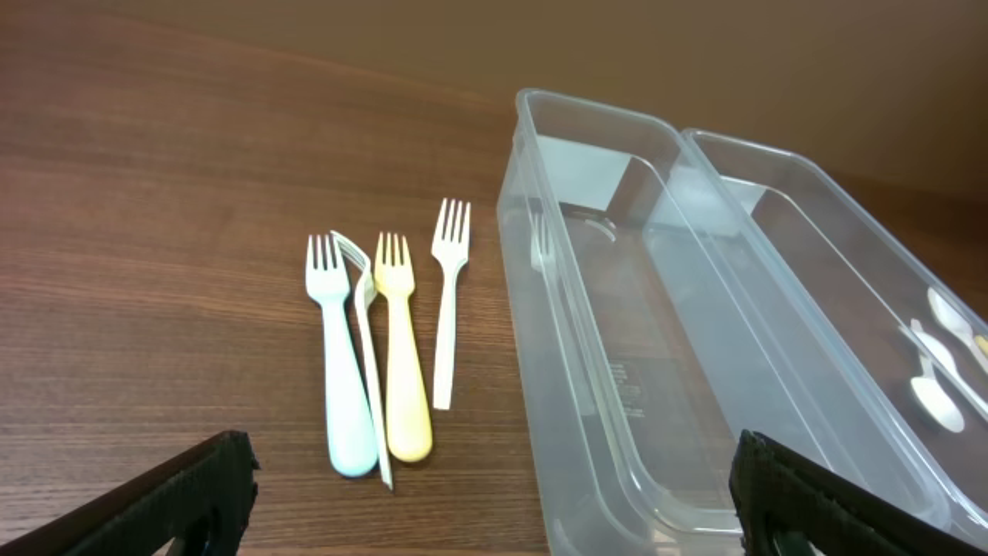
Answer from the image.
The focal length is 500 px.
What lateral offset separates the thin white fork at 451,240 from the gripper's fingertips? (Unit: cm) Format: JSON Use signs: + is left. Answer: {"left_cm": 3.1}
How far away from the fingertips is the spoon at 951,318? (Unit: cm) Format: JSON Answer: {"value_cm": 36.0}
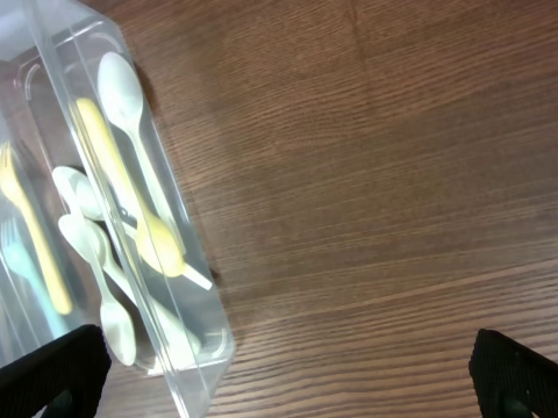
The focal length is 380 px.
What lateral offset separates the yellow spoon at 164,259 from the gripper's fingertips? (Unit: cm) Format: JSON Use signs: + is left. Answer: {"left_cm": 9.8}
